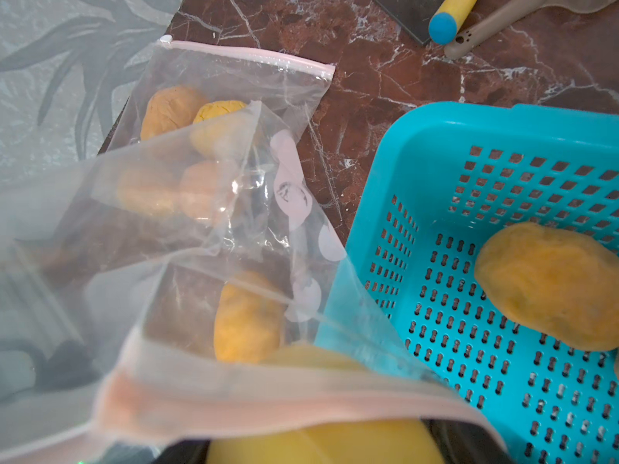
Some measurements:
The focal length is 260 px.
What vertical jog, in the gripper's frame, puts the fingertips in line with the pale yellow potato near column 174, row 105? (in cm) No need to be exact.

The TCP, moving up or down in the gripper's frame to center on the pale yellow potato near column 174, row 105, needs to go 8 centimeters up.

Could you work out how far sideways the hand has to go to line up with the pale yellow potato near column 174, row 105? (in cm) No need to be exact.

Roughly 18 centimeters left for the pale yellow potato near column 174, row 105.

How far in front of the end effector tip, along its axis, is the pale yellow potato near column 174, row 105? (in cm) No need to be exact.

Looks like 25 centimeters.

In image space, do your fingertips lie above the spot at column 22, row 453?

Yes.

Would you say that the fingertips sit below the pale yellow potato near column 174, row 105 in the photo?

Yes.

